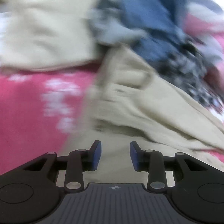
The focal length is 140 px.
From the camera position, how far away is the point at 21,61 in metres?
0.234

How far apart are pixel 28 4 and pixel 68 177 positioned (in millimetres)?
361

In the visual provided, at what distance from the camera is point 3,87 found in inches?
8.82

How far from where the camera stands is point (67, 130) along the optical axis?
23.8 centimetres

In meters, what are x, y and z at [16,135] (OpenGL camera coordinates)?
(-0.158, -0.039, -0.196)

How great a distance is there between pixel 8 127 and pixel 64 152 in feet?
0.355

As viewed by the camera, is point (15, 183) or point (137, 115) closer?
point (15, 183)

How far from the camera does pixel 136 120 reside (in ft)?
0.948

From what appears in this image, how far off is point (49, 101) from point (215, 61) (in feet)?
1.923

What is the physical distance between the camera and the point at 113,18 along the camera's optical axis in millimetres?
247

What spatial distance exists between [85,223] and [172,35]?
0.434 m

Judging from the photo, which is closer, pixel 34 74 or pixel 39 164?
pixel 39 164

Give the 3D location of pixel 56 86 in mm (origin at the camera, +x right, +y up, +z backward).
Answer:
(-113, 52, -275)

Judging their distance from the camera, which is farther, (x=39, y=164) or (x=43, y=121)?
(x=43, y=121)

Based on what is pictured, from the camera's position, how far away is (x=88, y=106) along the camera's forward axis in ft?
0.909

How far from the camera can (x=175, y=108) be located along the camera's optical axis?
348 mm

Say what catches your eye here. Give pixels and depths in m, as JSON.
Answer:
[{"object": "pink flowered quilt", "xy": [11, 109], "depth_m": 0.212}, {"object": "beige garment", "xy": [143, 119], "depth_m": 0.297}]

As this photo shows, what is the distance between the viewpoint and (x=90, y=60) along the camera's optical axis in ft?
0.938
